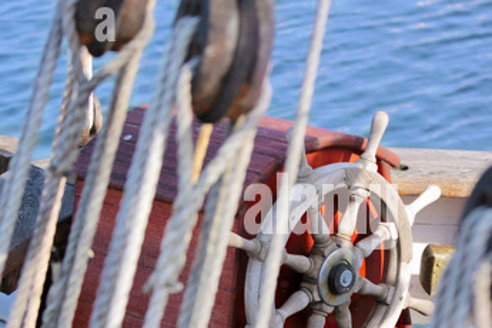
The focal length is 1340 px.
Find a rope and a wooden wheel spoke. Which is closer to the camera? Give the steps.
Rope: at (127, 237), depth: about 235.4 cm
Wooden wheel spoke: at (351, 214), depth: about 329.2 cm
Depths: 235.4 < 329.2
Closer: rope
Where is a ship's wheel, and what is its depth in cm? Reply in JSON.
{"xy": [334, 273], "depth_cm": 323.8}
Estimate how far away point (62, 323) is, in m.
2.486
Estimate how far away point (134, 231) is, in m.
2.348
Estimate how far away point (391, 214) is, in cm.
340.0
